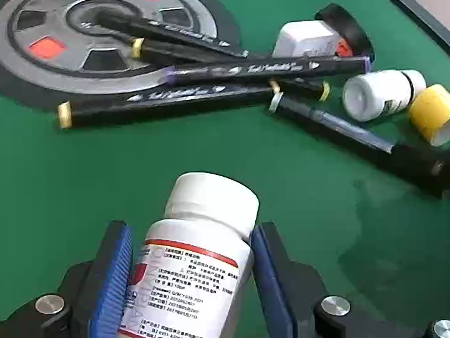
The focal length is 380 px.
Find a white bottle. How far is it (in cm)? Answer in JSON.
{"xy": [190, 273], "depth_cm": 10.0}
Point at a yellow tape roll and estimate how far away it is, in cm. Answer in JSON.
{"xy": [437, 115], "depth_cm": 25.0}
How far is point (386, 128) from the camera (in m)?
0.28
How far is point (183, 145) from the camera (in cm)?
23.5
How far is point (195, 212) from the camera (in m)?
0.11
